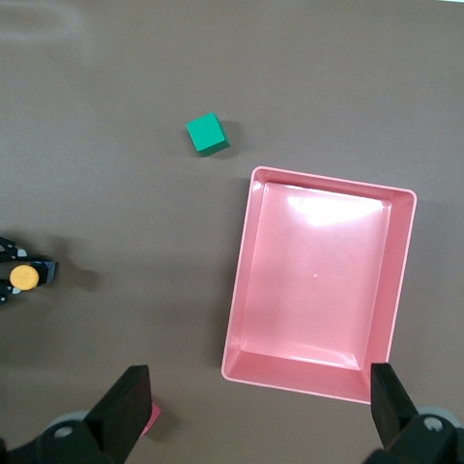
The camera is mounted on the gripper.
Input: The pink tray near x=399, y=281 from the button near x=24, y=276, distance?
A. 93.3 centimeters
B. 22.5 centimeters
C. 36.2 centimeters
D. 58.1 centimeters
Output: D
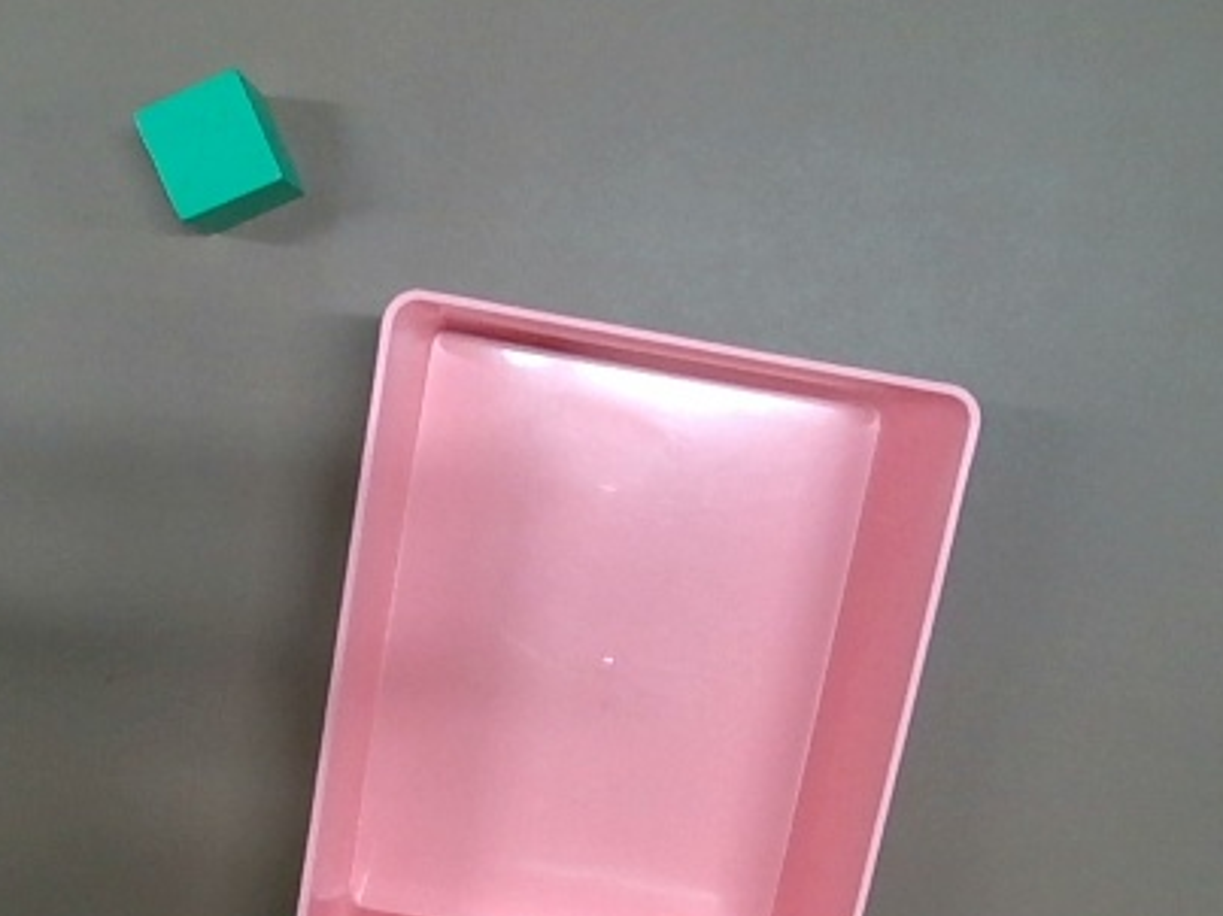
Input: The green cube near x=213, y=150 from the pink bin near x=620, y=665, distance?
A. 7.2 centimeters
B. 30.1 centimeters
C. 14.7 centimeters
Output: B
